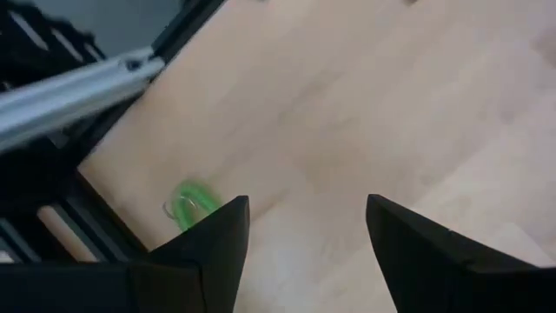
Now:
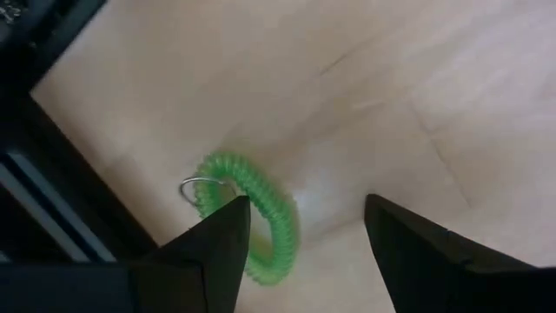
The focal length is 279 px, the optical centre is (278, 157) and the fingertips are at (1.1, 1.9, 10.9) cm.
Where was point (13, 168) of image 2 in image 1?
[66, 206]
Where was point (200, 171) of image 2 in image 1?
[174, 194]
